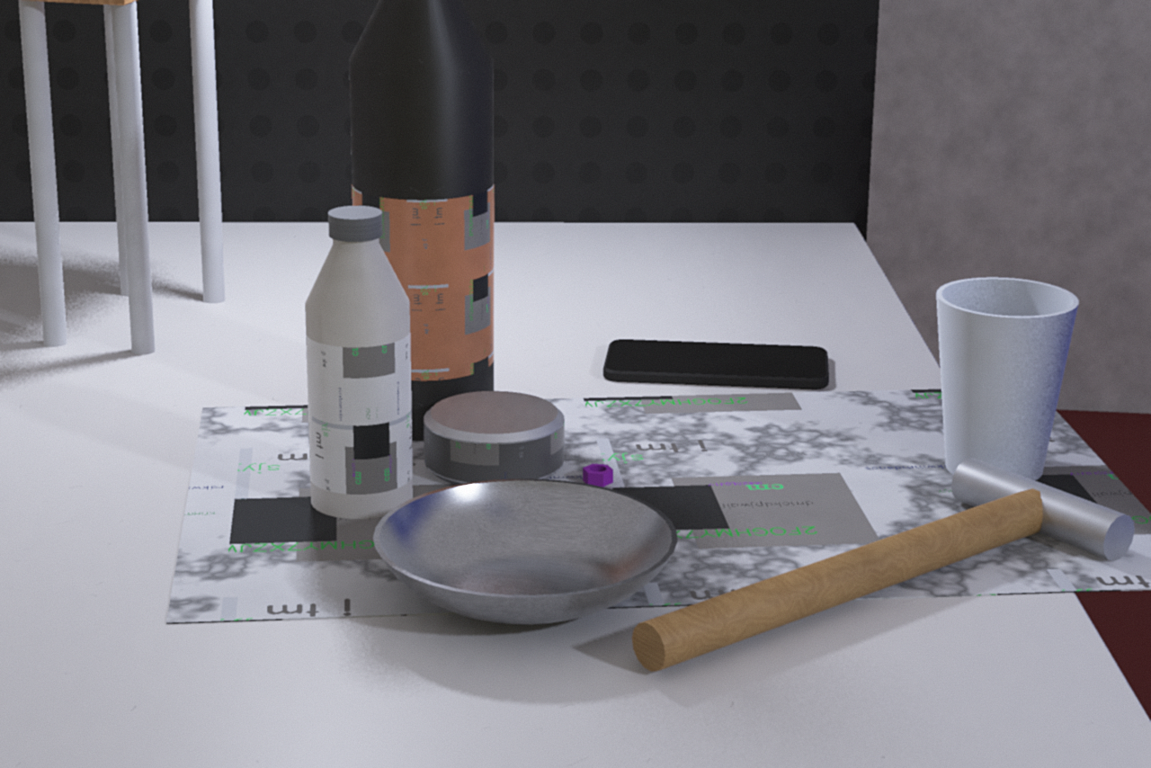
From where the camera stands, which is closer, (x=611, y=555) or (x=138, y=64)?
(x=611, y=555)

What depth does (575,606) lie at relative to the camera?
1.083m

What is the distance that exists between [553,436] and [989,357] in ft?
0.853

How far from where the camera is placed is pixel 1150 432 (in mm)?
3969

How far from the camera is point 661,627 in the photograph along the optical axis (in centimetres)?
106.2

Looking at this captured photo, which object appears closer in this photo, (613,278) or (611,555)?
(611,555)

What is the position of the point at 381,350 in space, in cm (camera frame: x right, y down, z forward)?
(-10.8, -1.9, 122.3)

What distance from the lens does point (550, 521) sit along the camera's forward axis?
1209mm

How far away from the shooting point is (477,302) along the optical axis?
53.53 inches

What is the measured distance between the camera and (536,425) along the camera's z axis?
1298 mm

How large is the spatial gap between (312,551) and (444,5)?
341 mm

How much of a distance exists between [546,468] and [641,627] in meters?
0.249

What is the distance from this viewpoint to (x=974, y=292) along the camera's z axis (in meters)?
1.337

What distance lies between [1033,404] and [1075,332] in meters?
2.819

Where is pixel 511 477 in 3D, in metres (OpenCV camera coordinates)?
(-0.038, 0.055, 1.291)

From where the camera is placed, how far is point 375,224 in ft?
3.988
